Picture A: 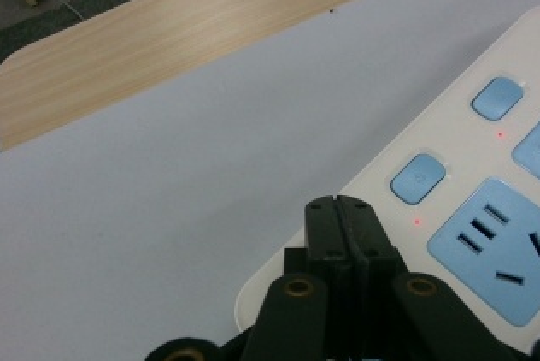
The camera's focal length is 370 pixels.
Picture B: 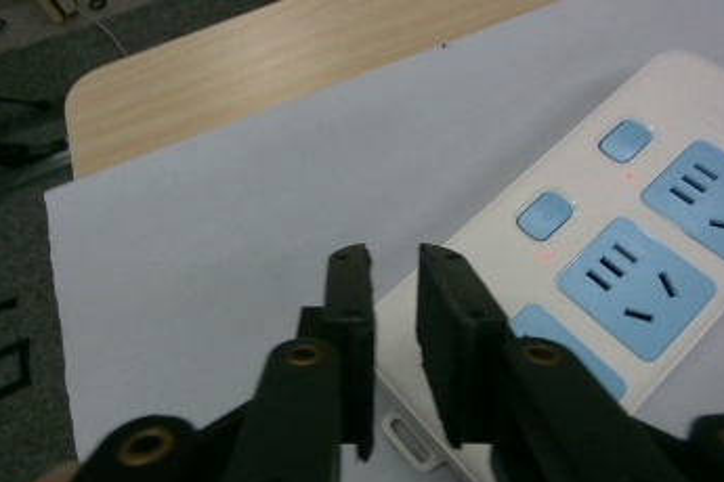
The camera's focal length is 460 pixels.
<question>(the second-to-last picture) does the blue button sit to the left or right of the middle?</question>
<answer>right</answer>
